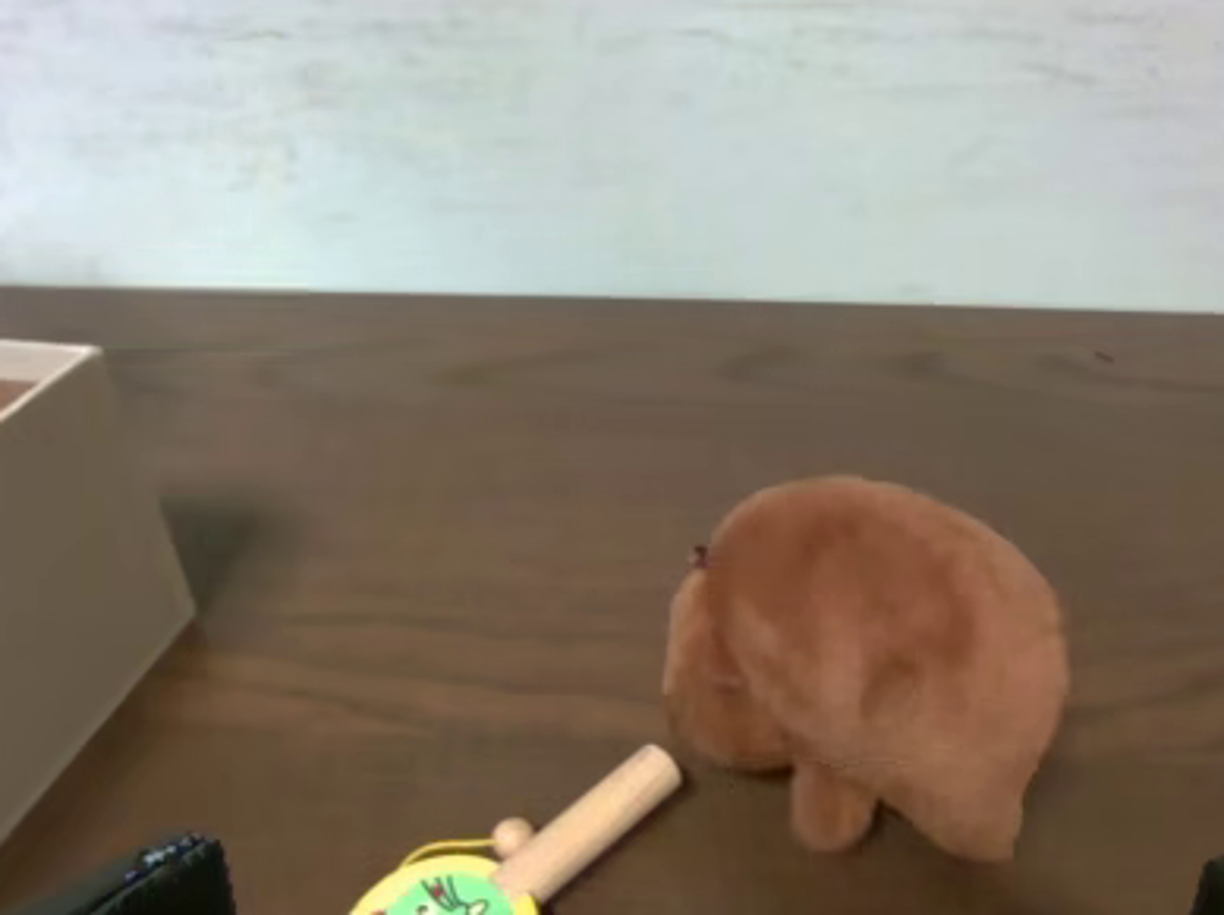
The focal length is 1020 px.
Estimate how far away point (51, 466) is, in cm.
27.8
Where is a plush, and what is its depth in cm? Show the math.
Pixel: (870, 652)
Edge pixels: (675, 602), (1052, 737)
Span in pixels = sqrt((1052 - 675)^2 + (737 - 602)^2) = 400 px
Physical span ≈ 10.4 cm
Distance = focal length * physical span / span in pixels = 1020 * 10.4 / 400 = 26.5 cm
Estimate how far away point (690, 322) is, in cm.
56.2
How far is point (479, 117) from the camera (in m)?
0.541
